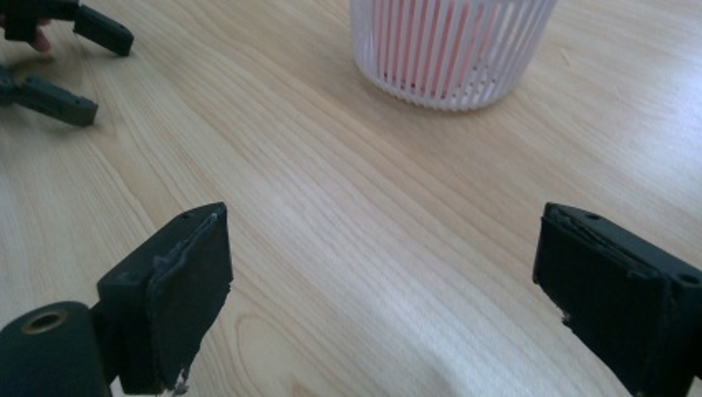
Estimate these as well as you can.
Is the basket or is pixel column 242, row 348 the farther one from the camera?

the basket

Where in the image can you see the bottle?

not visible

